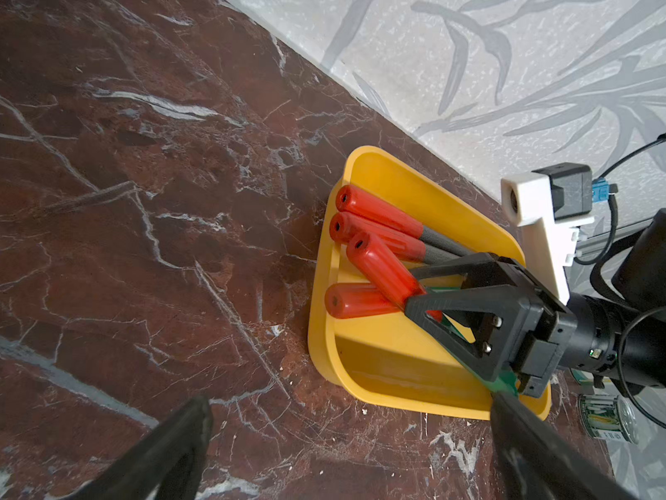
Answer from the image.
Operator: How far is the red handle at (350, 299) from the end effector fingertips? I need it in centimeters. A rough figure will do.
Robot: About 11 cm
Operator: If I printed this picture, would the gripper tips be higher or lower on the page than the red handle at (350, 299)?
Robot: Lower
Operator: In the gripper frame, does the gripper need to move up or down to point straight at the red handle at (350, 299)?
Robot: Down
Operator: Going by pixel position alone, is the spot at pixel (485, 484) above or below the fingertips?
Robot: Below
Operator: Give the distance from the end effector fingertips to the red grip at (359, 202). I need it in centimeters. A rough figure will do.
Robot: About 17 cm
